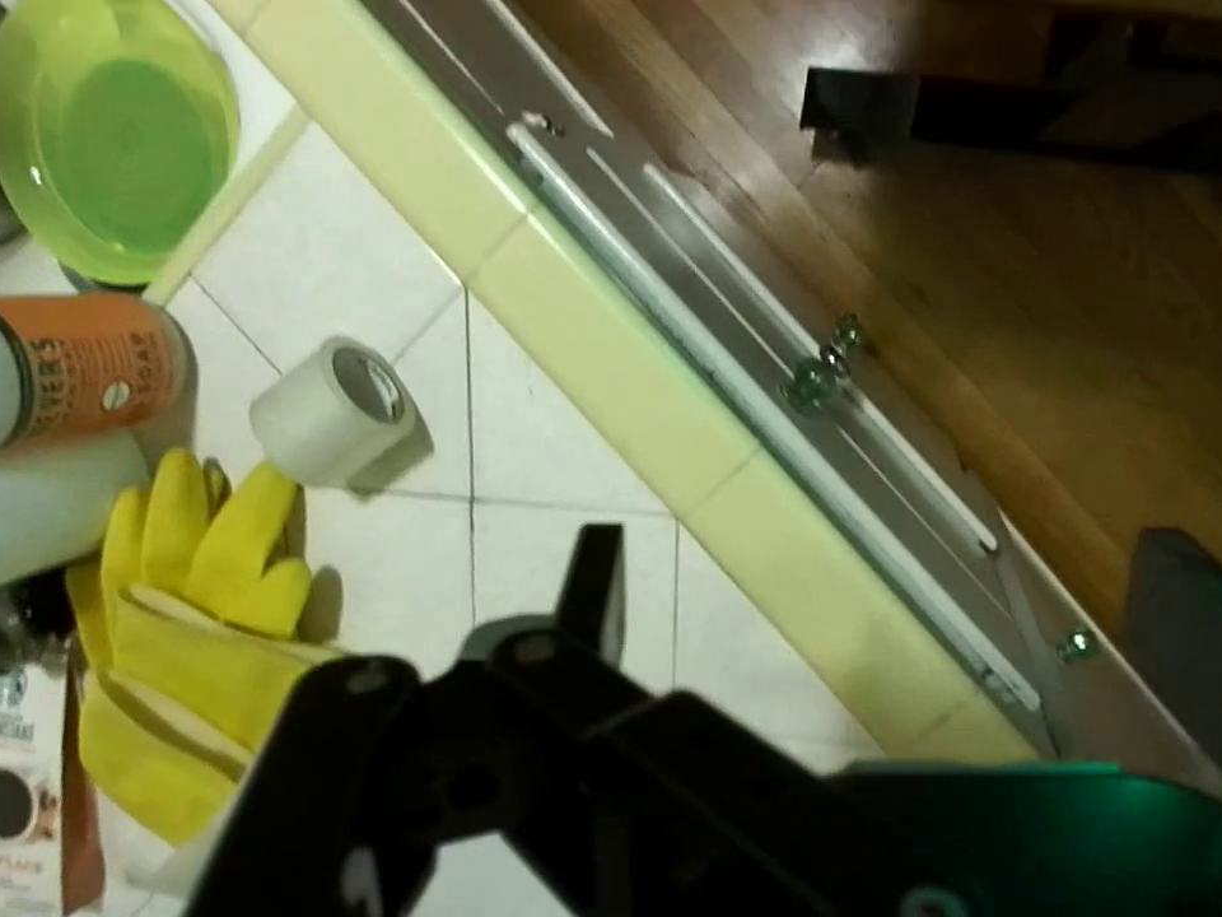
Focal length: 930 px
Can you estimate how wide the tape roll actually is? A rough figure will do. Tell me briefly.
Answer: Something like 7 cm.
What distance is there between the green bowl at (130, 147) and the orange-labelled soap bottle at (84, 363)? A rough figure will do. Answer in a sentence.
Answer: The distance is about 27 cm.
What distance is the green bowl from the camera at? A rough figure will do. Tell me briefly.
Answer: 62 cm, roughly.
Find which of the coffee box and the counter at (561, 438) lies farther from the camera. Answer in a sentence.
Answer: The coffee box is deeper.
